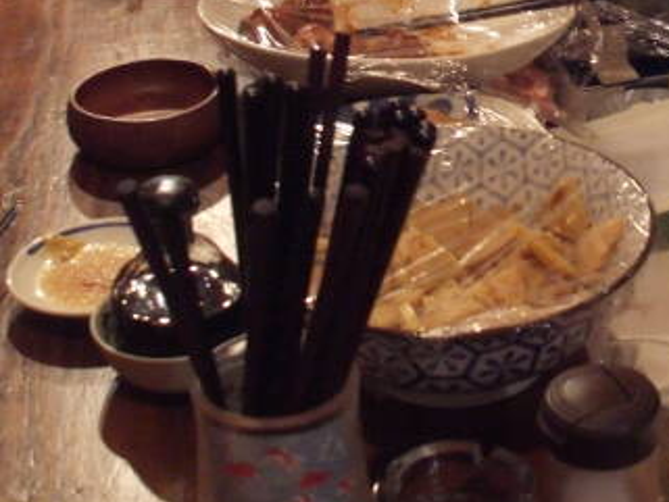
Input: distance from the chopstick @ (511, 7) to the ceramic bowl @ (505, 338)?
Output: 43 centimeters
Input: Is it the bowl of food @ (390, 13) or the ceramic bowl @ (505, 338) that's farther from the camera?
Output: the bowl of food
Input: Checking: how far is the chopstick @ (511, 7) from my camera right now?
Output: 175 centimeters
